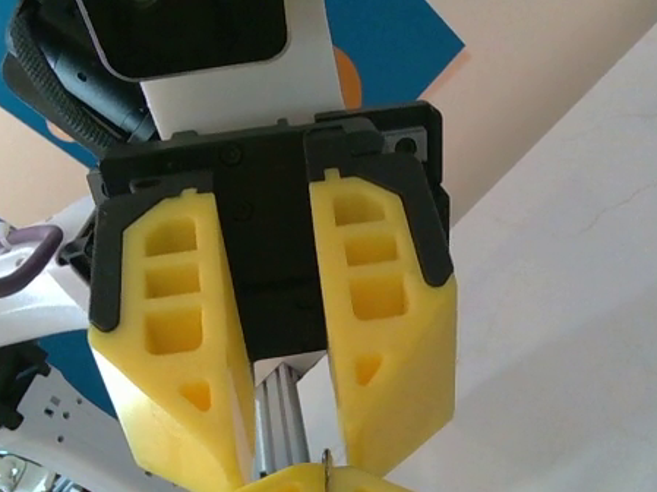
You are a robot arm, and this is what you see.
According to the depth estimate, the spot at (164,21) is 129 mm from the camera.
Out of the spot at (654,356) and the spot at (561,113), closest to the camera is the spot at (654,356).
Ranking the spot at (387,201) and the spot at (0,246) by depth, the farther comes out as the spot at (0,246).
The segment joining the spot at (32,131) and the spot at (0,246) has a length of 429 mm.
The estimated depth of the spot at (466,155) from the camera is 780 mm.
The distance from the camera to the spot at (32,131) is 682 mm.
